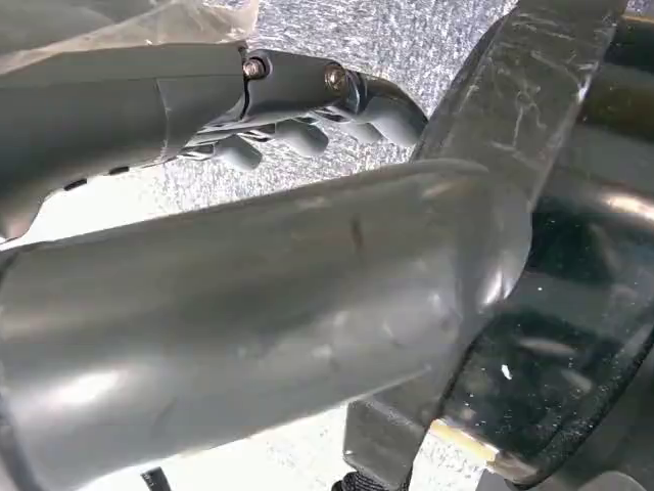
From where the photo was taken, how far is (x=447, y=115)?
0.088 m

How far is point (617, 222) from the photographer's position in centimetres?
7.9

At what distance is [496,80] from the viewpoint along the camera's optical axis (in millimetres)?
84

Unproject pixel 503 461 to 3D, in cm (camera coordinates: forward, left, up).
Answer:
(10.6, -4.2, -5.2)

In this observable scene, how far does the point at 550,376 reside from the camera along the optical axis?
0.284 ft

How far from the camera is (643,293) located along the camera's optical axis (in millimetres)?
78

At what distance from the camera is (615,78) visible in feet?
0.279

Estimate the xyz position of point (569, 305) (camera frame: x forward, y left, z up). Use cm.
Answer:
(8.2, -4.5, -1.1)

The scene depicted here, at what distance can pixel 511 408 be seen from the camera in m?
0.094

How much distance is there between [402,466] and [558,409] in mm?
39

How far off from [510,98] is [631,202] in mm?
28

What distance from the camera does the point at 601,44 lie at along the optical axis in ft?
0.273

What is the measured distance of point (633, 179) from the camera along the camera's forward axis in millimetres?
79

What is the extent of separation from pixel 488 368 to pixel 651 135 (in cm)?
5.3

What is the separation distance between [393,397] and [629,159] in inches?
2.70

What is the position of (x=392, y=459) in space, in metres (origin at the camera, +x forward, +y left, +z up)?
(0.107, -0.016, -0.052)

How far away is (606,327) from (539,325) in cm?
1.1
